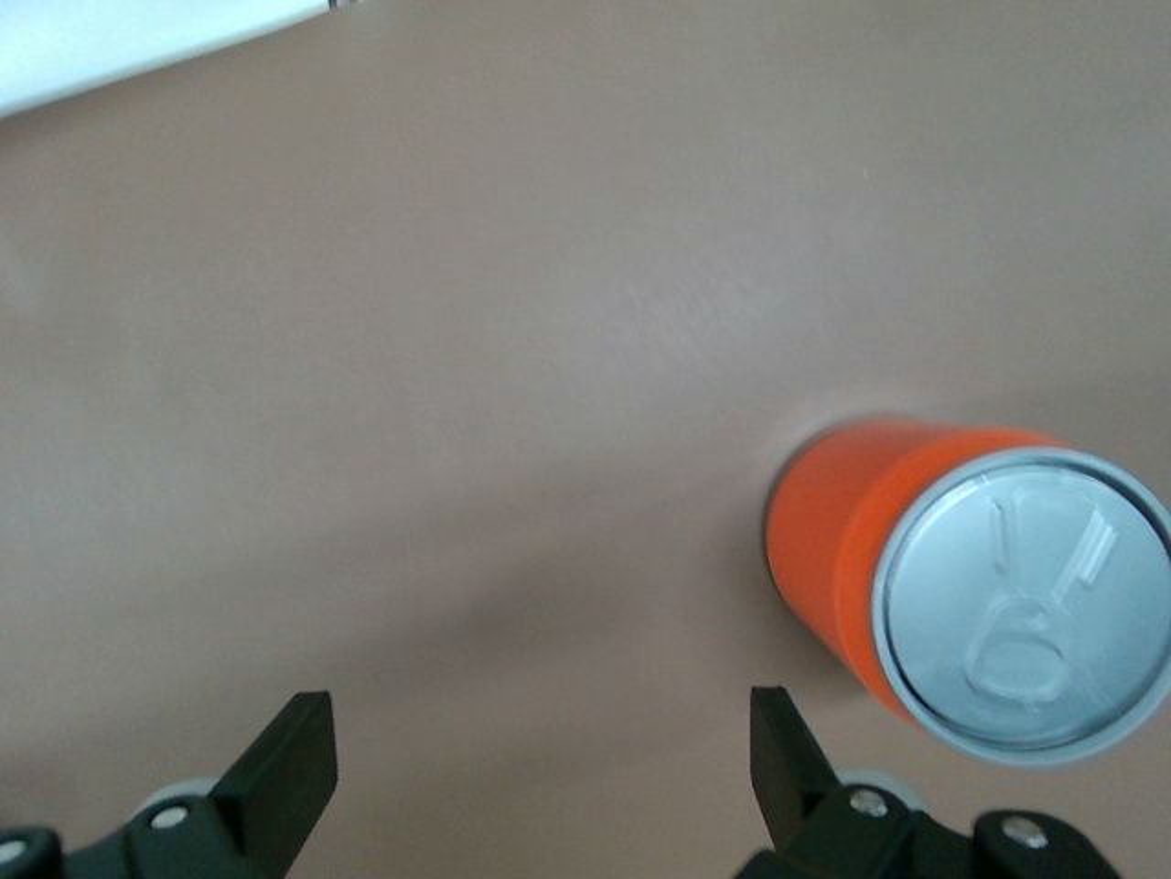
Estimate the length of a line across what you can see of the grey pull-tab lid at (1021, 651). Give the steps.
True size ≈ 16.6 cm
Endpoints: (1021, 449), (1021, 764)
Apparent size = 764 − 449 = 315 px
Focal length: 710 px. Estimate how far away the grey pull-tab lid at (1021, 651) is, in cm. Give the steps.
Distance from the camera = focal length × true size ÷ apparent size = 710 × 16.6 ÷ 315 = 37.4 cm
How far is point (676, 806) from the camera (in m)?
0.583
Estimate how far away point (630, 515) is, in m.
0.567
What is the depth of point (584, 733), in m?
0.580
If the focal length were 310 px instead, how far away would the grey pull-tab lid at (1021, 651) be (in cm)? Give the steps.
Distance from the camera = focal length × true size ÷ apparent size = 310 × 16.6 ÷ 315 = 16.3 cm
